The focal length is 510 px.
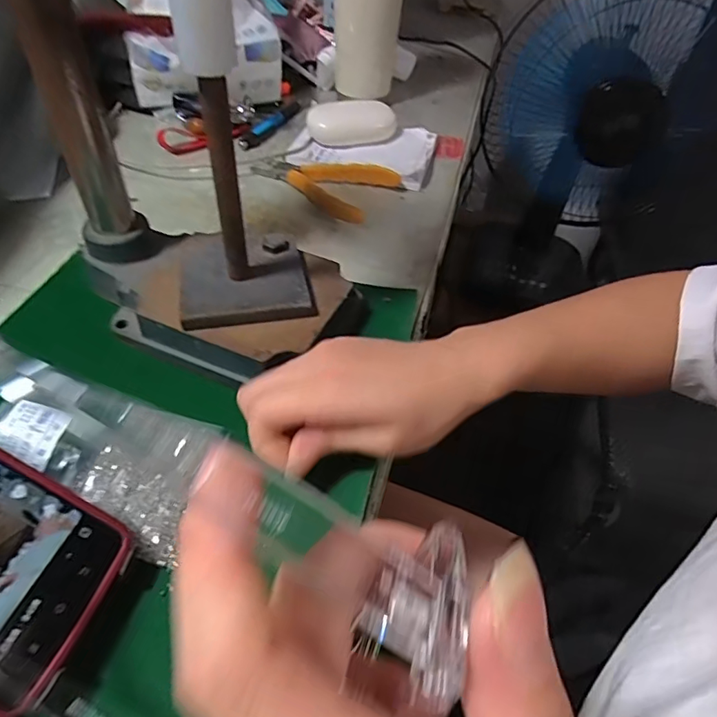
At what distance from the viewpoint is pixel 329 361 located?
266 mm

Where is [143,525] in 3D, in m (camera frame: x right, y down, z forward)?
(-0.109, 0.084, 0.259)

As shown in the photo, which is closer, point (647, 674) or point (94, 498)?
point (647, 674)

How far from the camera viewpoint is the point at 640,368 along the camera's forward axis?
1.086ft

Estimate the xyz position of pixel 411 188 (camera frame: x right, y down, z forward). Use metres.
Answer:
(0.052, -0.167, 0.503)

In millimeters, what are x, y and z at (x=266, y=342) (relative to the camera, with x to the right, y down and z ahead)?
(-56, -10, 314)

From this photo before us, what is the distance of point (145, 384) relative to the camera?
34.1 cm

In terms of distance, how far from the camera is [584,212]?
2.477ft

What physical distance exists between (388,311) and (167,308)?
153 mm

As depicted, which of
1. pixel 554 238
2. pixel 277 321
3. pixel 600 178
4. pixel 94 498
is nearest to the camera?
pixel 94 498

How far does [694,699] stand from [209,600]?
189 mm

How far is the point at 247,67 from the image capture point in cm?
54.5

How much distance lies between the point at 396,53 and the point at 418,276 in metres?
0.389

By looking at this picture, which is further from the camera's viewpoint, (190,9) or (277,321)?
(277,321)

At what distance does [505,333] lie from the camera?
0.305m

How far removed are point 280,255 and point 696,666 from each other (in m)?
0.306

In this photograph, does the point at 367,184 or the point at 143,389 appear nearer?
the point at 143,389

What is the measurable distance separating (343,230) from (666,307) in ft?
0.836

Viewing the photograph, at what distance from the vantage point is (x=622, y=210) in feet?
2.526

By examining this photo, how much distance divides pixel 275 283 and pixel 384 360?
0.110m

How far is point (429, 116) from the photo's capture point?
63.3 cm

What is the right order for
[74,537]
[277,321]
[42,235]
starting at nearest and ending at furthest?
[74,537], [277,321], [42,235]

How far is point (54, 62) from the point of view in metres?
0.274
